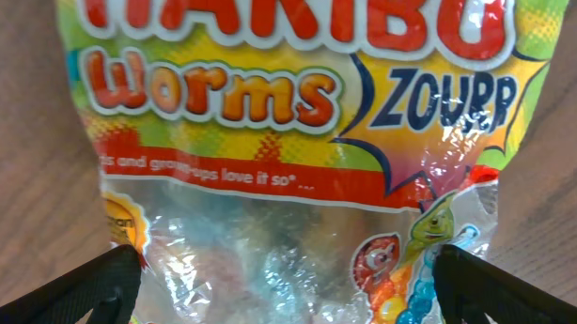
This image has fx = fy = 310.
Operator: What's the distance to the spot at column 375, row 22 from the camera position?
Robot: 0.063m.
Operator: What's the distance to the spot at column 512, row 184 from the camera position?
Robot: 0.106m.
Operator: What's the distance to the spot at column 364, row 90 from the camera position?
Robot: 0.066m.
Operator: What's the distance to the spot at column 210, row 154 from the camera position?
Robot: 0.073m.
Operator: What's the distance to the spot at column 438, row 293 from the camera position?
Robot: 0.093m.
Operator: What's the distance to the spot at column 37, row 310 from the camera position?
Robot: 0.060m.
